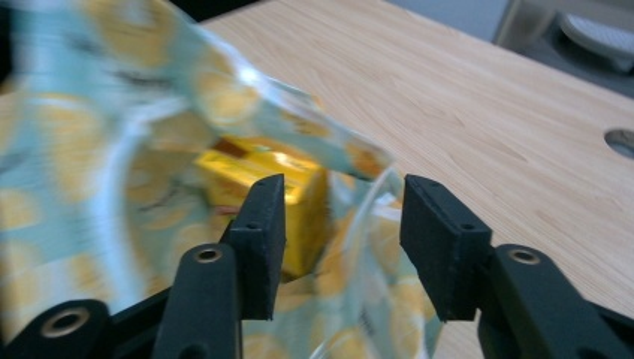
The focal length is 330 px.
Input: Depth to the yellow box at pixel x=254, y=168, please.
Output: 17.6 cm
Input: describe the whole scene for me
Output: A two-finger black gripper is reaching toward an open light blue bag with a yellow lemon print, and a yellow box sits inside it. The bag is on a light wood-grain tabletop with a round hole near the right edge. The bag is a bit blurry on the left.
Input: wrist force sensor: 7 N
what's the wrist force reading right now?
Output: 7 N
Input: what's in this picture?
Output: A black gripper in front of an open lemon-patterned bag holding a yellow box, on a light wood-look table.
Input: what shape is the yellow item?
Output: It's a rectangular box.
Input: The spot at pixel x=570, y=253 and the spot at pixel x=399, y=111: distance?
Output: 20.9 cm
